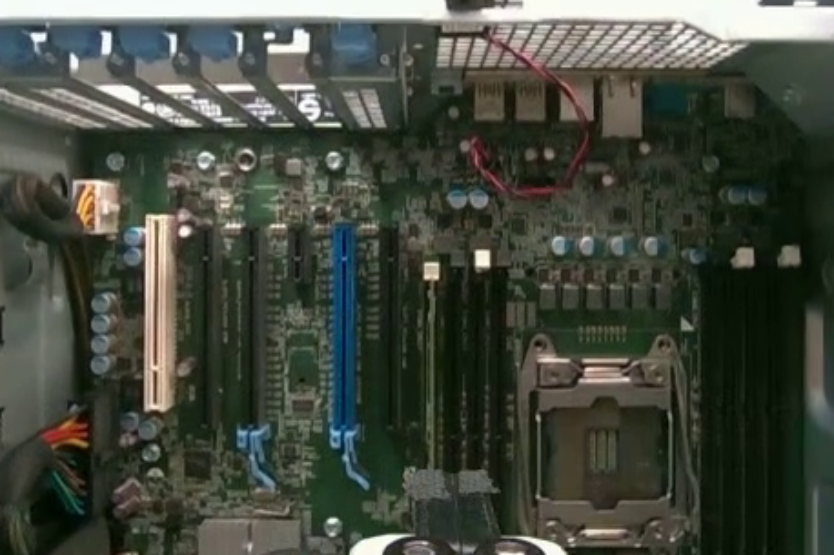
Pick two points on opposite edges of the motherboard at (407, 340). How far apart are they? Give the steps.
Actual size: about 27.6 cm
Edges: (92, 367), (701, 315)
Size in pixels = sqrt((701 - 92)^2 + (367 - 315)^2) = 611 px
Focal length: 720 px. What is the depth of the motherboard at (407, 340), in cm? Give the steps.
Distance = focal length * actual size / size in pixels = 720 * 27.6 / 611 = 32.5 cm
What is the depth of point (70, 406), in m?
0.305
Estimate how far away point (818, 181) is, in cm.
31.3
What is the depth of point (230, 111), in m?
0.285
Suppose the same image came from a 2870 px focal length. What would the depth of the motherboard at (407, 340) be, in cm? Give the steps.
Distance = focal length * actual size / size in pixels = 2870 * 27.6 / 611 = 129.6 cm
